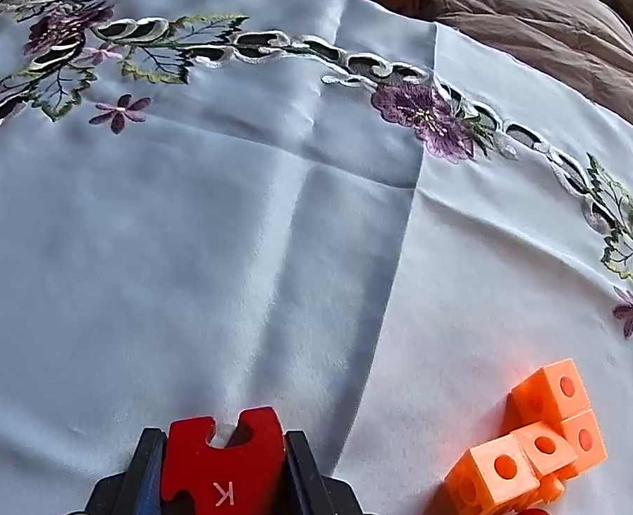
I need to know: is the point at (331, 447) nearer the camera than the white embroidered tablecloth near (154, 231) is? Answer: yes
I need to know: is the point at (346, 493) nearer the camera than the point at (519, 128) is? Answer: yes
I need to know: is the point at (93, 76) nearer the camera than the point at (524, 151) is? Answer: yes
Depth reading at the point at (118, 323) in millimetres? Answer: 125 mm
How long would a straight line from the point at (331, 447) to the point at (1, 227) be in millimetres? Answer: 143 mm
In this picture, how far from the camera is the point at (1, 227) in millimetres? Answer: 134 mm
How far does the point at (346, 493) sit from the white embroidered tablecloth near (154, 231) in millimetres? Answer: 107 mm
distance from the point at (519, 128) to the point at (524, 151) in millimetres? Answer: 22 mm
